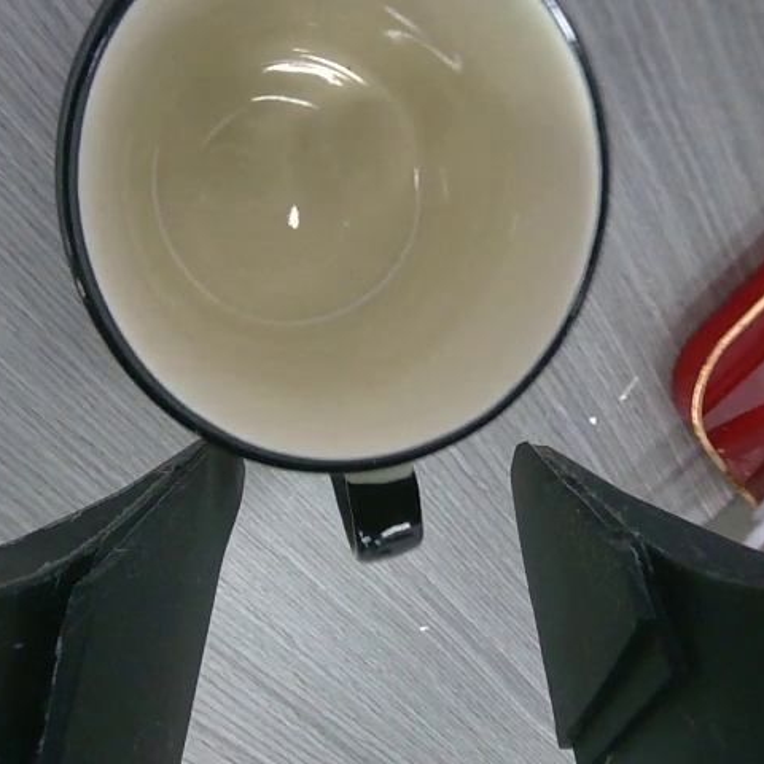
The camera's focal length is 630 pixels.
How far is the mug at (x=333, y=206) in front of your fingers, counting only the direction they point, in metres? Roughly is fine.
About 0.07 m

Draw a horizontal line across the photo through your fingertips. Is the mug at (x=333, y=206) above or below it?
Above

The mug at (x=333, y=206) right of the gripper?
No

